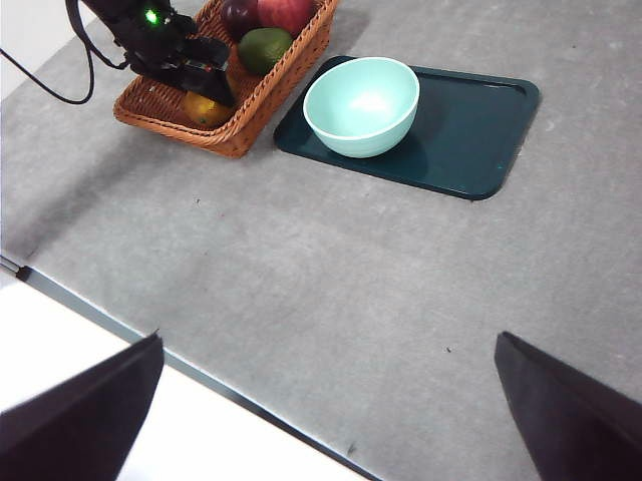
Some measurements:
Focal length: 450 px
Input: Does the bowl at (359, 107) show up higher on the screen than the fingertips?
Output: Yes.
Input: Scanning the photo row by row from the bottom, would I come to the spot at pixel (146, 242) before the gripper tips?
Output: No.
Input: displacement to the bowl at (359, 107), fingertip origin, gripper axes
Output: 3.5 cm to the right, 2.6 cm up, 42.8 cm forward.
